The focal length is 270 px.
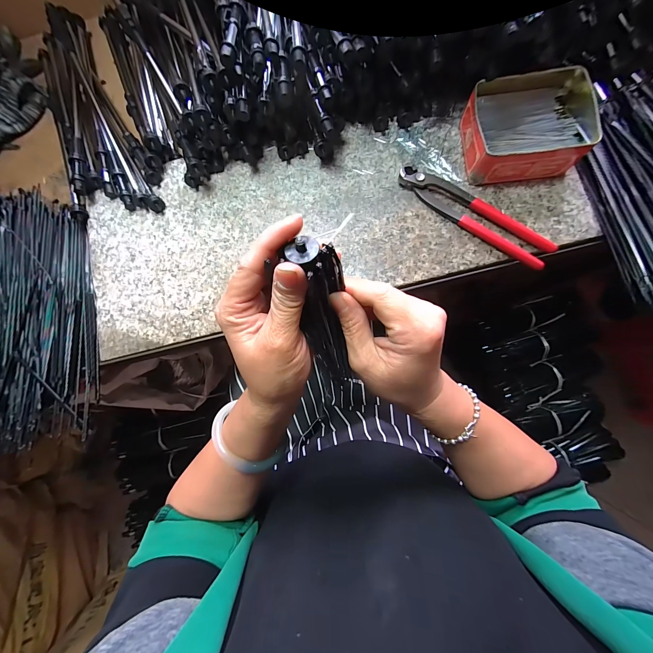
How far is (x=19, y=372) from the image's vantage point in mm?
336

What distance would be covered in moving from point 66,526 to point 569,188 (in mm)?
1684

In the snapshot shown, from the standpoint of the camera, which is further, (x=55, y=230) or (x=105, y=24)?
(x=105, y=24)

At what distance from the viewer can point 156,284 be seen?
35.9cm

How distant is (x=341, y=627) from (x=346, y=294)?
202 millimetres

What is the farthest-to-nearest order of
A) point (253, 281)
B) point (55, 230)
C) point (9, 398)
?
point (55, 230) → point (9, 398) → point (253, 281)

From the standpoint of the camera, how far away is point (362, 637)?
160 millimetres

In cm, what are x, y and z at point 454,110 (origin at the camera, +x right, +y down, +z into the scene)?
(16.7, -28.0, 35.7)

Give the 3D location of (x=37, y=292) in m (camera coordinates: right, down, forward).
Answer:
(-0.380, -0.044, 0.361)

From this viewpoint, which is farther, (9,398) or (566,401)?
(566,401)

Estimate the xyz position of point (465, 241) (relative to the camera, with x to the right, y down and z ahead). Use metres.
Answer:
(0.167, -0.102, 0.330)

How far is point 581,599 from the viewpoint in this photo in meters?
0.17

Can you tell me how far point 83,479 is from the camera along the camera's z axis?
1112 mm

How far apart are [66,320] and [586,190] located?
2.190ft

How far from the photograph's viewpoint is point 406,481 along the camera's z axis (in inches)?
11.43

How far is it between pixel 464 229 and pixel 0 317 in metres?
0.58

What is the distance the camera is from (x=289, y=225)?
149 mm

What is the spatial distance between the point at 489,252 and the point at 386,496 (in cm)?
29.2

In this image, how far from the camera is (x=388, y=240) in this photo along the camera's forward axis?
34.0cm

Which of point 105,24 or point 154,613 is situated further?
point 105,24

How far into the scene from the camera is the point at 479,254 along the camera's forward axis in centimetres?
32.7

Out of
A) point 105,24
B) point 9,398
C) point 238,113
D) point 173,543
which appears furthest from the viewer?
point 105,24

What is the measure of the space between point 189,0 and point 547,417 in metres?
1.25
